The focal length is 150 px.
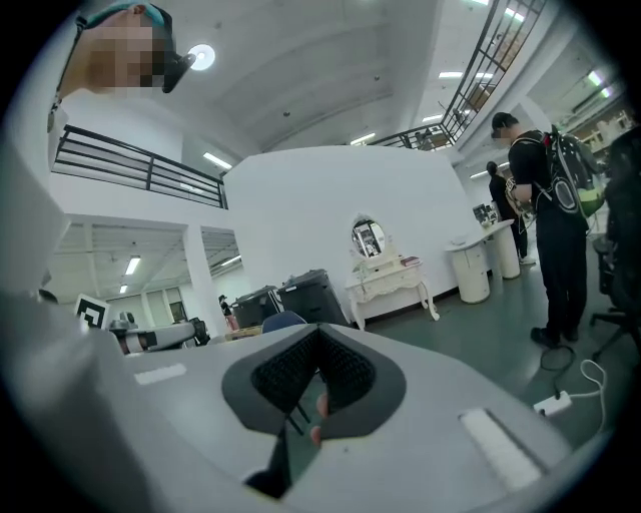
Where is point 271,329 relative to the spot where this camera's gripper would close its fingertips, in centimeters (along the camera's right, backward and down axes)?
(-42.4, -116.6, 62.4)

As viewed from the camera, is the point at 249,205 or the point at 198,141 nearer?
the point at 249,205

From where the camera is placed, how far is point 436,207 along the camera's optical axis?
1.808m

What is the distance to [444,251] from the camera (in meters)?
1.801

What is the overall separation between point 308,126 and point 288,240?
4749 millimetres

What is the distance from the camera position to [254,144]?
4.778m

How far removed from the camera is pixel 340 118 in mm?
4357

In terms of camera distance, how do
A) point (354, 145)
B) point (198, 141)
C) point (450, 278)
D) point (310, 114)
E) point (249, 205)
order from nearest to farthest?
point (450, 278) → point (354, 145) → point (249, 205) → point (198, 141) → point (310, 114)

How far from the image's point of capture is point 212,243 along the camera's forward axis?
3348mm

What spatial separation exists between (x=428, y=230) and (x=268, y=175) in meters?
2.777

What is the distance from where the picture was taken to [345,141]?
532.3cm

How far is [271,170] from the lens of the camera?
2.518 m

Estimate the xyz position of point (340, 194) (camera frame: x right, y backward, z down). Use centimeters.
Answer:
(31.1, -218.8, -90.3)

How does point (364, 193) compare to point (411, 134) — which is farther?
point (411, 134)

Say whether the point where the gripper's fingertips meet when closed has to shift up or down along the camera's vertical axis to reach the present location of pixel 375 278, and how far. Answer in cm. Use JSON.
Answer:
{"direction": "down", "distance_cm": 22.1}

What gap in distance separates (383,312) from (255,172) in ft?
10.923

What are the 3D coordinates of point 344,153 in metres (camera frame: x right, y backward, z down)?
(0.393, -2.147, -1.610)

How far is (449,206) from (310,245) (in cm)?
216.2

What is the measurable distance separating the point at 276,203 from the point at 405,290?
2.461 meters

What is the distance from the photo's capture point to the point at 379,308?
211.7cm

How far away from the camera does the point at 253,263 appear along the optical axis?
2700 millimetres

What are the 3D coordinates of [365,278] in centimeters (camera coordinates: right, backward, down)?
(58.0, -187.3, 29.5)

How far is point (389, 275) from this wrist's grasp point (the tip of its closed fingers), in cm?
176.8

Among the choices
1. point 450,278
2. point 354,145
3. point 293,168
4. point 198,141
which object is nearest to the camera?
point 450,278

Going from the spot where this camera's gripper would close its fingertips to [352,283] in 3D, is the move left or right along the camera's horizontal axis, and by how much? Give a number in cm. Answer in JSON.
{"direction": "right", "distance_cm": 42.7}

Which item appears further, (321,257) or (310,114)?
(310,114)

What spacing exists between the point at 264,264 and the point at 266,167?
5.903 ft
